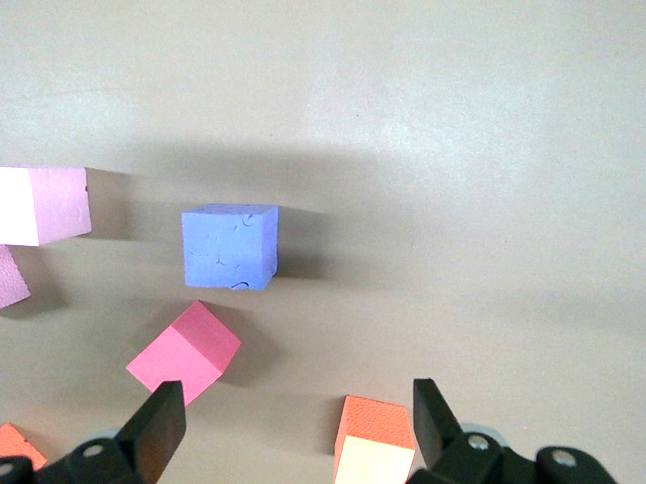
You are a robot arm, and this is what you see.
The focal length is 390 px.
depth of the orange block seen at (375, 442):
326 mm
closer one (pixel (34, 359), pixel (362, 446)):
pixel (362, 446)
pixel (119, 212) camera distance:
357 mm
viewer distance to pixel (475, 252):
345 mm
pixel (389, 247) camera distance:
348 mm
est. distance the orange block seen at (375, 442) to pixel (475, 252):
184 mm
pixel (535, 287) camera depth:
348 mm
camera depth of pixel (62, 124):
342 mm
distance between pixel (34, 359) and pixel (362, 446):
341 mm
